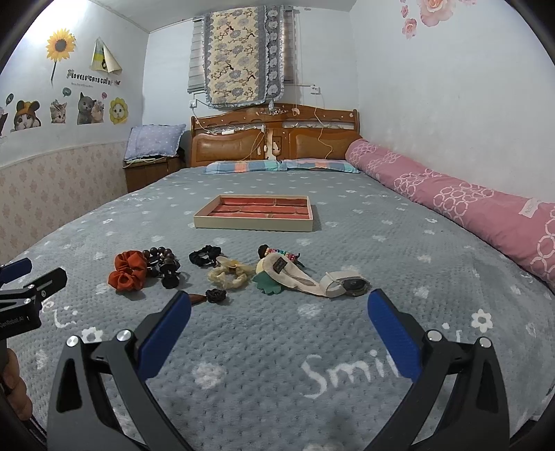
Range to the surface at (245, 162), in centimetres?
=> About 172.4 centimetres.
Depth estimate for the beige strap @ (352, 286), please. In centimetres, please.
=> About 31.5 centimetres.
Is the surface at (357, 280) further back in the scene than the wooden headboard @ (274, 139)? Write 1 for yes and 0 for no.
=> 0
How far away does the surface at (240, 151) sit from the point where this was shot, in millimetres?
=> About 1988 millimetres.
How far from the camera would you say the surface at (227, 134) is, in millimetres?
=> About 2015 millimetres.
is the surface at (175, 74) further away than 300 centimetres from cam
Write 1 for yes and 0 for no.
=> 0
